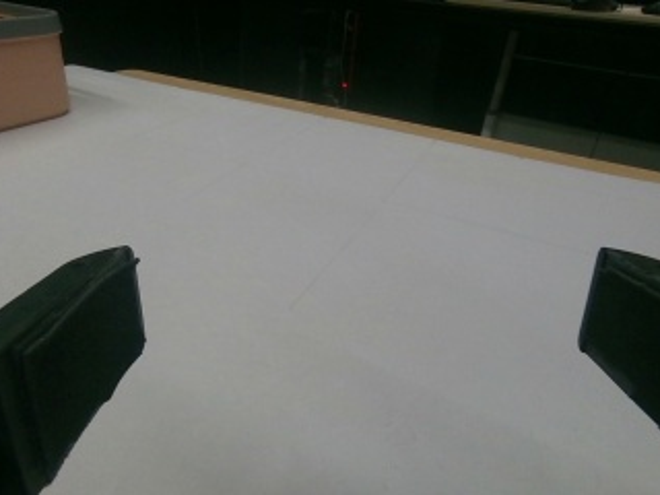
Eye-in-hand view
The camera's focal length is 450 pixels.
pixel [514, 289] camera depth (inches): 10
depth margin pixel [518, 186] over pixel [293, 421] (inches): 8
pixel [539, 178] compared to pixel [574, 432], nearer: pixel [574, 432]
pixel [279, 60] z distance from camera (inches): 62
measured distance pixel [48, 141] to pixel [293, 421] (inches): 14
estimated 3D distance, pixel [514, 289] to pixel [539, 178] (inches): 7
